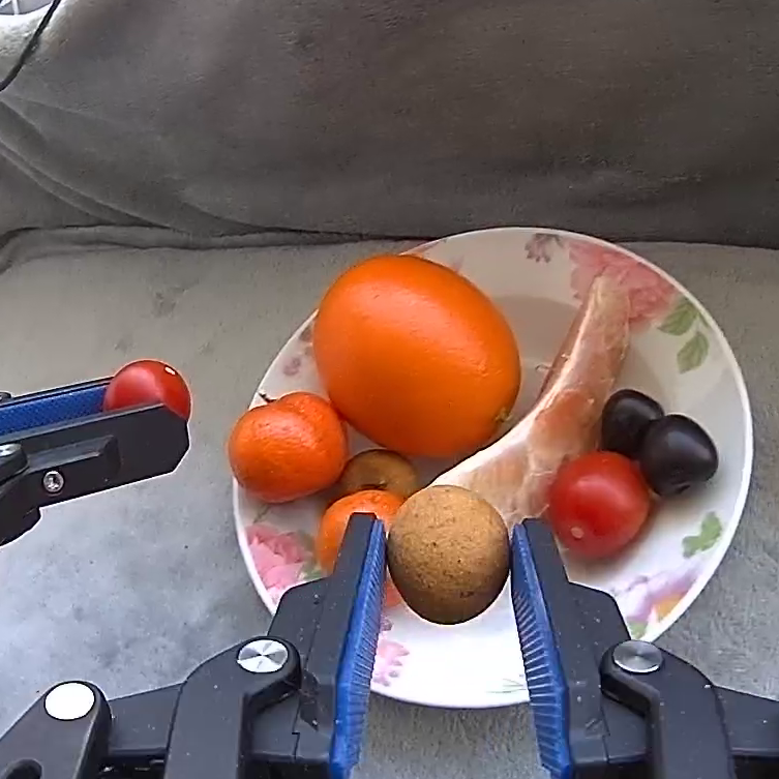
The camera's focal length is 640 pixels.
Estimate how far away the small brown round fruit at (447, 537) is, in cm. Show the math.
True span ≈ 2.7 cm
Edge pixels: (447, 486), (447, 623)
Apparent span = 623 − 486 = 137 px
Distance from the camera = focal length × true span ÷ apparent span = 640 × 2.7 ÷ 137 = 12.6 cm
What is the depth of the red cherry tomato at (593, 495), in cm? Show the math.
True span ≈ 3.1 cm
Edge pixels: (575, 458), (620, 548)
Apparent span = √((620 − 575)² + (548 − 458)²) = 101 px
Distance from the camera = focal length × true span ÷ apparent span = 640 × 3.1 ÷ 101 = 19.6 cm
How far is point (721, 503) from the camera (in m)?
0.17
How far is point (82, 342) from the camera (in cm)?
34.9
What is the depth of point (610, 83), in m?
0.21
